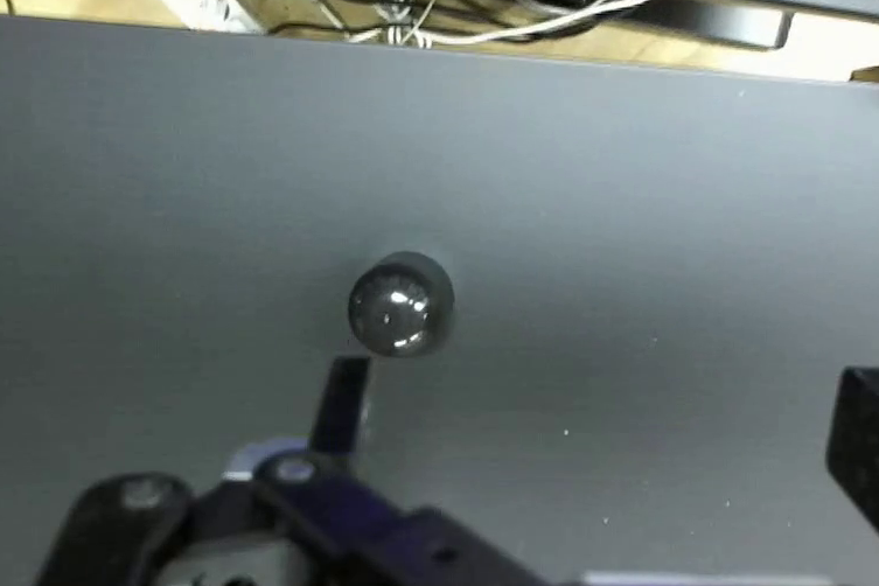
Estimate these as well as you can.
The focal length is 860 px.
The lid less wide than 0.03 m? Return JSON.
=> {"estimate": false}
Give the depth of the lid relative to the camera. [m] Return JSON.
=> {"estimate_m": 0.448}
